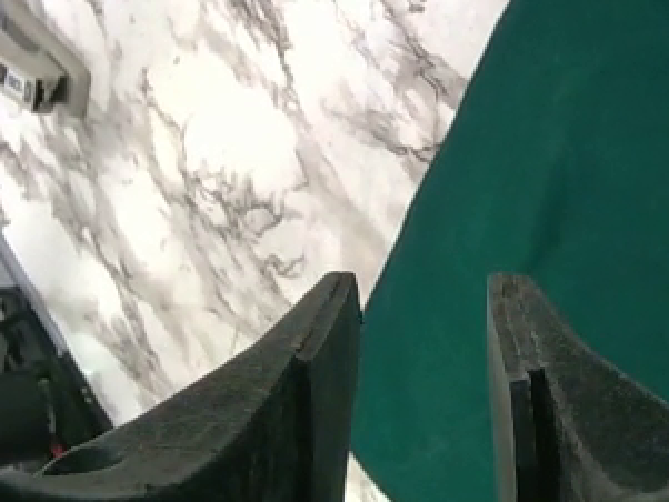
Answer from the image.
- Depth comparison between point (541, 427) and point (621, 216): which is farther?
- Point (621, 216).
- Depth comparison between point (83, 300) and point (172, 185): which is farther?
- Point (83, 300).
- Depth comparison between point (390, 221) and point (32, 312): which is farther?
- Point (32, 312).
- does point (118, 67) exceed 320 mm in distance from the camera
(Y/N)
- Y.
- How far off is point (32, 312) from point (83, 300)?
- About 78 mm.
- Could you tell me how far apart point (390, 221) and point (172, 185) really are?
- About 177 mm.
